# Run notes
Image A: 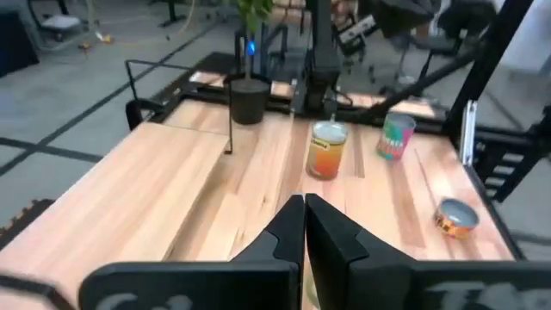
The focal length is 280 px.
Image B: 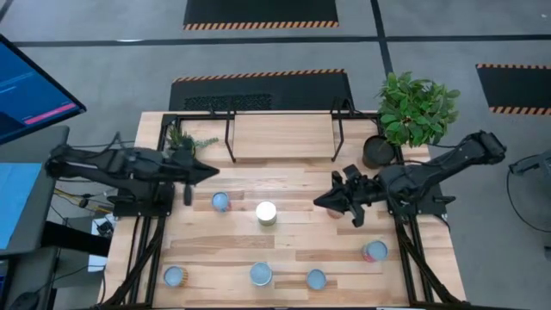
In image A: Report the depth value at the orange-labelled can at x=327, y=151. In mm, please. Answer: Approx. 519 mm
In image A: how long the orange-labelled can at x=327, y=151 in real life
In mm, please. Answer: Approx. 116 mm
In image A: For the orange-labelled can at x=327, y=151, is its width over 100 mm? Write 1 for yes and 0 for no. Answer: 0
